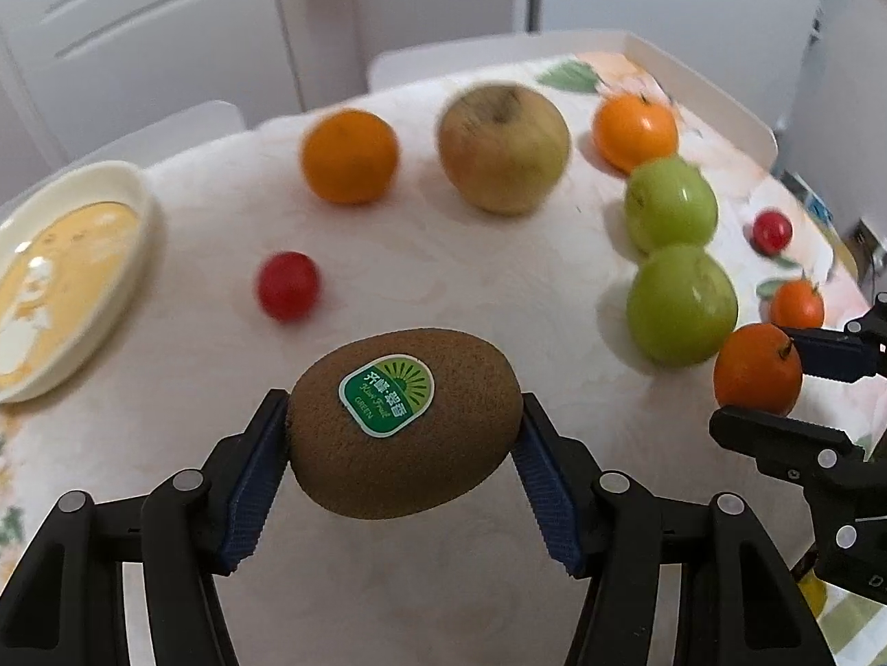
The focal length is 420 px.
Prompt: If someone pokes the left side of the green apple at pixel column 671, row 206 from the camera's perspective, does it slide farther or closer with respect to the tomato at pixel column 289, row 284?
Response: farther

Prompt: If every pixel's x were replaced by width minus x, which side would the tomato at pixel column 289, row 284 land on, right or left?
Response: right

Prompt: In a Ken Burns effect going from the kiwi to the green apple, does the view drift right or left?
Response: right

